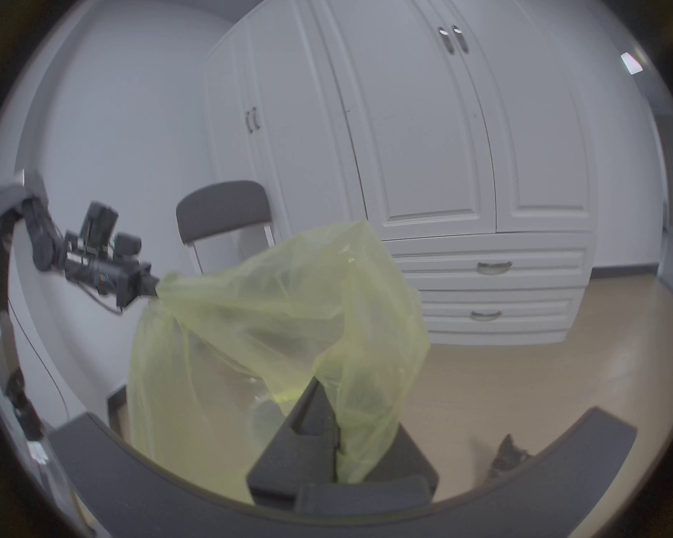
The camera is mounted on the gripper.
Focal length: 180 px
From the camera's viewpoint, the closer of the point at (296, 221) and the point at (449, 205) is the point at (449, 205).
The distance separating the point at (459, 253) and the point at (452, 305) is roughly 19 cm.
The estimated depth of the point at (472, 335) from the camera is 58 cm.
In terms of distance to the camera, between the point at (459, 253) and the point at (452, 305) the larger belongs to the point at (452, 305).
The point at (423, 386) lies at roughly 51 cm from the camera.
